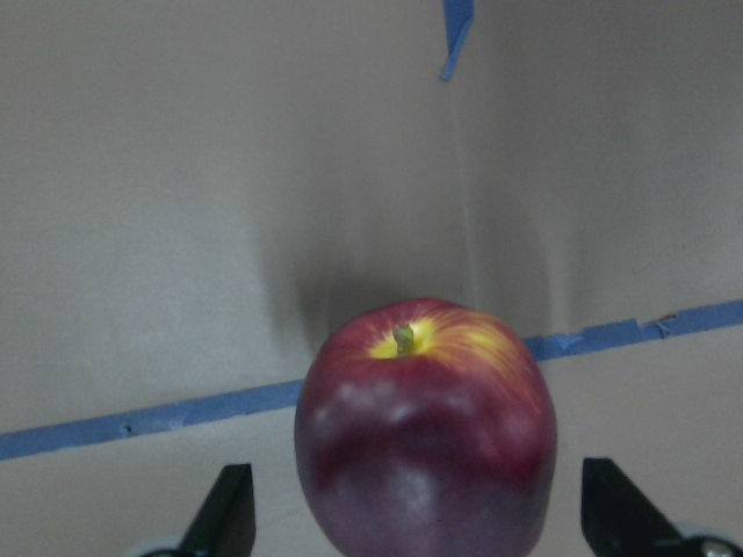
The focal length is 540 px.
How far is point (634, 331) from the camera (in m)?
0.202
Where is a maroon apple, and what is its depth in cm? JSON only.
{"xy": [426, 428], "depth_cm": 13.2}
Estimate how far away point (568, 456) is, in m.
0.212
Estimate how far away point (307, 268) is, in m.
0.188
